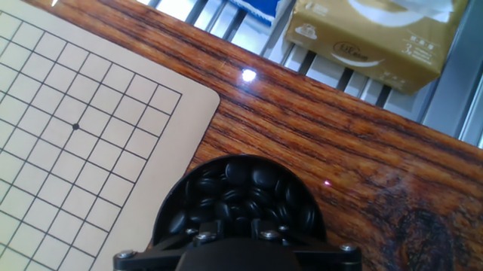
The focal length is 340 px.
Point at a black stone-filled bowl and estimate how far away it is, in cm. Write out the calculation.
Position in the image: (240, 188)
Opposite edges: (164, 200), (312, 197)
Span in pixels = √((312 - 164)² + (200 - 197)²) = 148 px
Real span ≈ 11.1 cm
Depth = focal length × real span / span in pixels = 340 × 11.1 / 148 = 25.5 cm
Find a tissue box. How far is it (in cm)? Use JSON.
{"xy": [383, 38], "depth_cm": 27.9}
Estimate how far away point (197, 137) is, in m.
0.310
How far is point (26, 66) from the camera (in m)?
0.314
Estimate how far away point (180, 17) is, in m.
0.335
